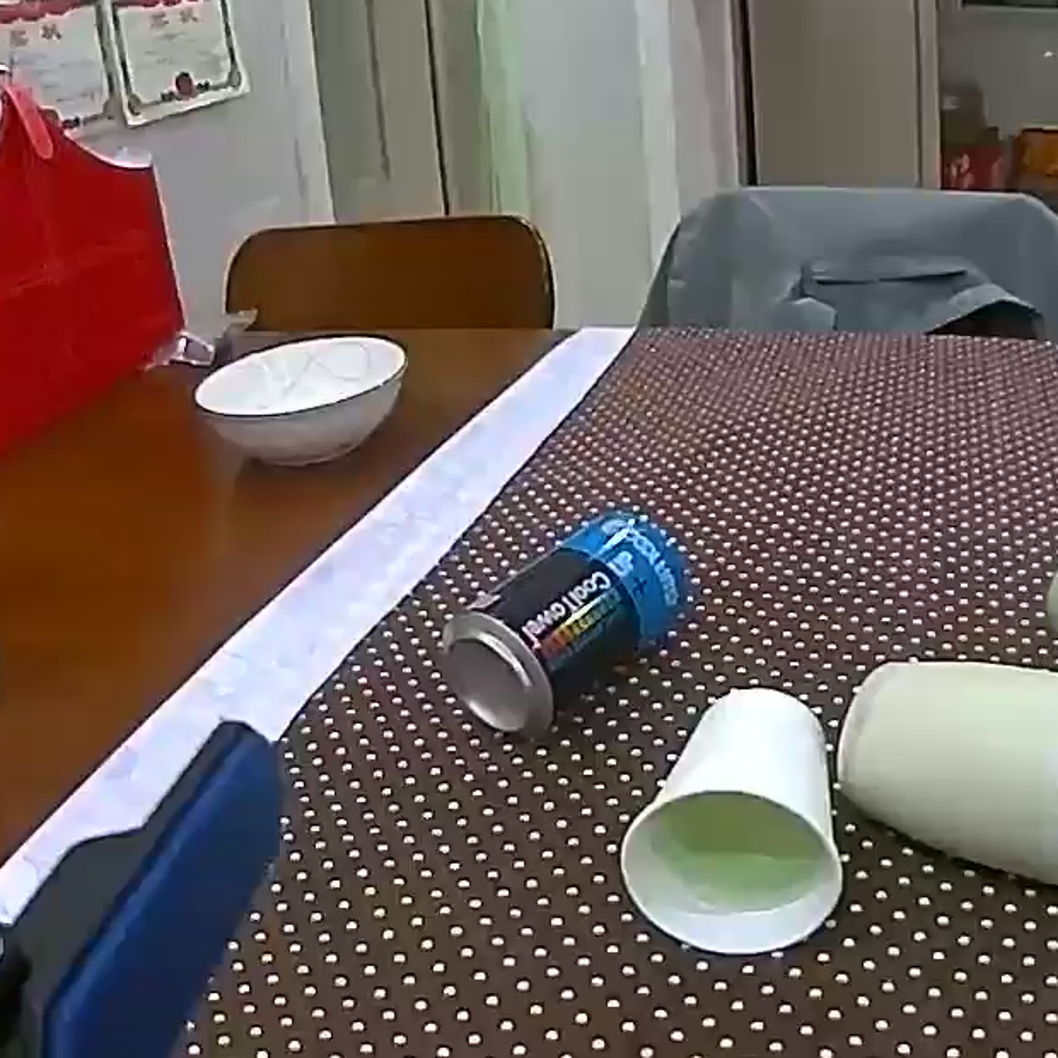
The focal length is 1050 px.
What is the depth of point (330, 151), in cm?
243.5
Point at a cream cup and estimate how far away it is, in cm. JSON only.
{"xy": [978, 778], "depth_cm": 34.0}
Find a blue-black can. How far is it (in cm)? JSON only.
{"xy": [569, 625], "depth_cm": 45.0}
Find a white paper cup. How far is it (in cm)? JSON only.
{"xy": [739, 813], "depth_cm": 34.9}
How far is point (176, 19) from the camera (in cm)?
127.6
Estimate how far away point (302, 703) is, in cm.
48.5
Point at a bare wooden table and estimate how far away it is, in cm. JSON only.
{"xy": [116, 531], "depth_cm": 66.9}
